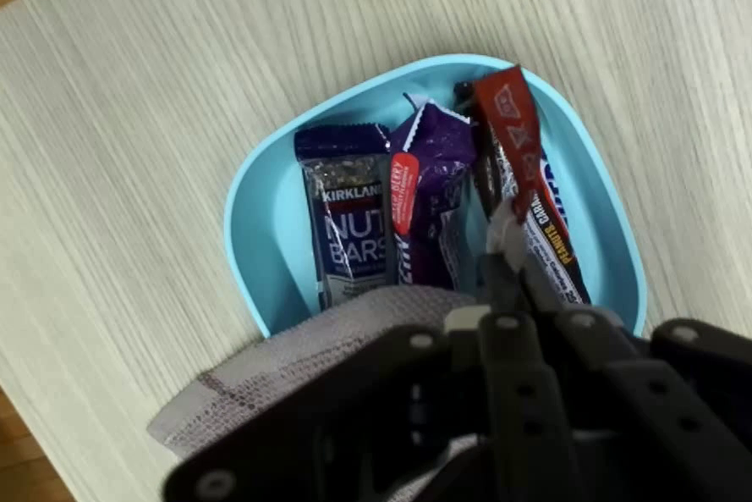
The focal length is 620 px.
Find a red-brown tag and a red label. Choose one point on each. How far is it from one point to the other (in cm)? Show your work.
Red-brown tag: pixel (518, 110), depth ≈ 17.4 cm
Red label: pixel (405, 162), depth ≈ 28.5 cm
Difference in the image plane ≈ 3.0 cm
Depth difference = 28.5 − 17.4 = 11.1 cm
Distance = √(difference in the image plane² + depth difference²) = √(3.0² + 11.1²) = 11.5 cm
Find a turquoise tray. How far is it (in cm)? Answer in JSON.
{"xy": [266, 222], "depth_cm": 34.0}
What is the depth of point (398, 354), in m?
0.117
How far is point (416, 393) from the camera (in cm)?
11.8
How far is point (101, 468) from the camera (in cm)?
41.9
